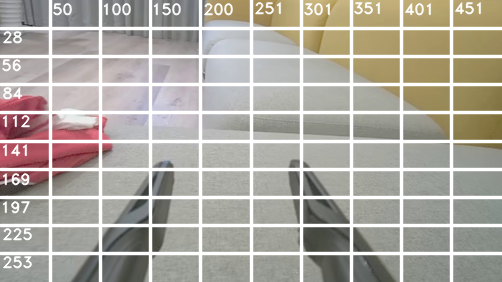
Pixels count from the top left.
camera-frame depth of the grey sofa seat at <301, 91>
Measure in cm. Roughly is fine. 75 centimetres
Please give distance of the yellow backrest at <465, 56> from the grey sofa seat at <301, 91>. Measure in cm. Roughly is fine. 42 centimetres
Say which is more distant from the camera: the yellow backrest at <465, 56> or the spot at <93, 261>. The yellow backrest at <465, 56>
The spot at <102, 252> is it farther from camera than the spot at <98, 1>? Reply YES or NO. NO
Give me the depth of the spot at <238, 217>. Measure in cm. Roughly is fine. 26 centimetres
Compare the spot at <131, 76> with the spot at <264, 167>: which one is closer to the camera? The spot at <264, 167>
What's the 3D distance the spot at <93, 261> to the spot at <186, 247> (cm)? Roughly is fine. 17 centimetres
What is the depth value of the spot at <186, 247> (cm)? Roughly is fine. 22 centimetres
